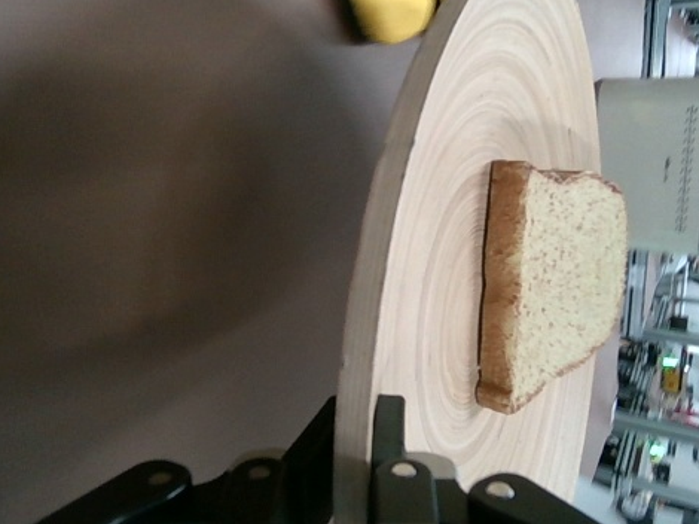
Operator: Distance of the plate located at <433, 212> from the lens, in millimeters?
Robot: Approximately 203 mm
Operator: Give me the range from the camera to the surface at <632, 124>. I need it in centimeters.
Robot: Approximately 75.0 cm
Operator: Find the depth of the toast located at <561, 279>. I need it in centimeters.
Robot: Approximately 27.8 cm
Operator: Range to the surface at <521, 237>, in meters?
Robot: Approximately 0.246 m
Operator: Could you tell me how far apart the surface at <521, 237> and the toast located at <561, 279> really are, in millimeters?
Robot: Approximately 48 mm
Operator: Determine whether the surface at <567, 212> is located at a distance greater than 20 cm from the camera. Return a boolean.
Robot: True
